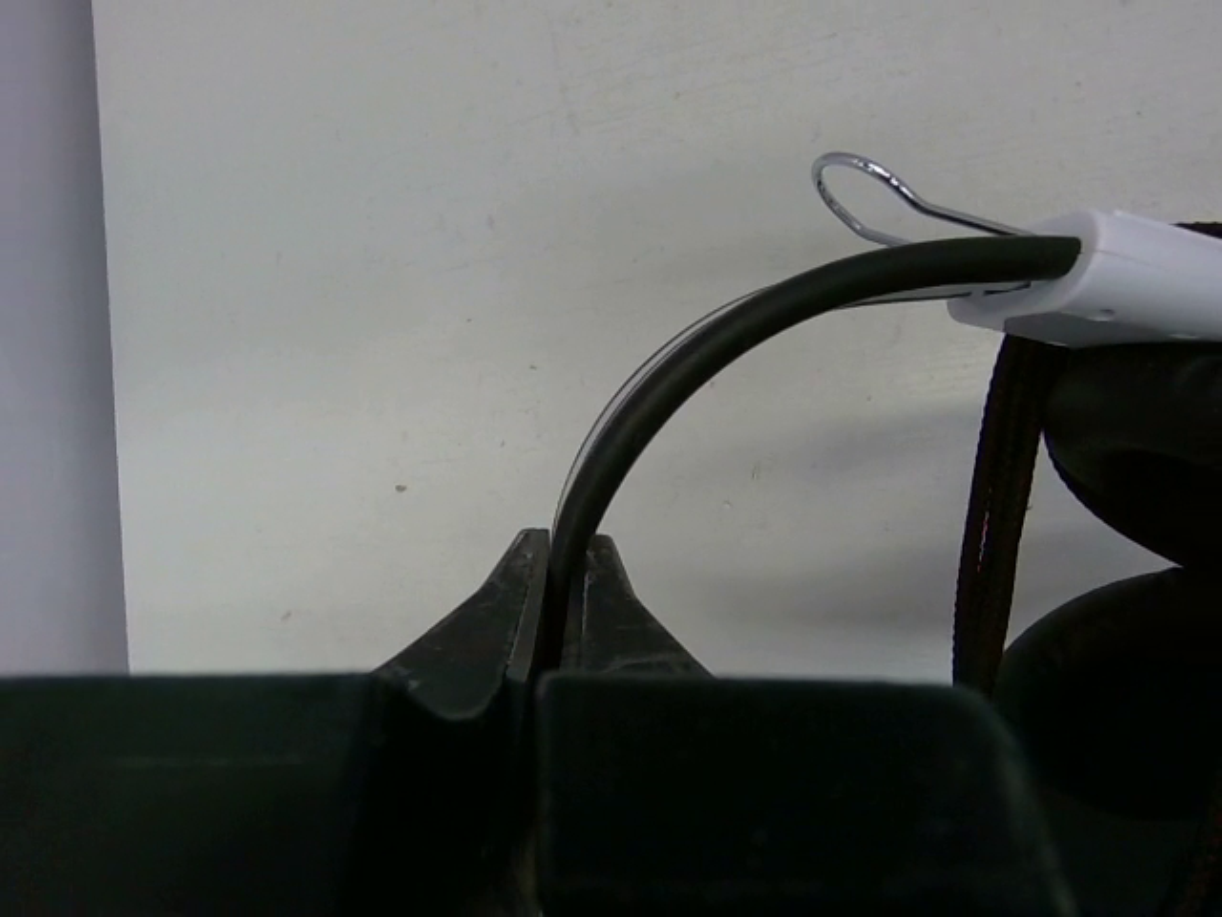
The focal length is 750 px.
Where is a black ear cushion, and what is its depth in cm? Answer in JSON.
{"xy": [1110, 688], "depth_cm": 16.1}
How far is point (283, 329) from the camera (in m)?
0.460
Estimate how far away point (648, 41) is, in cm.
35.8
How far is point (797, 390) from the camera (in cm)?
33.2
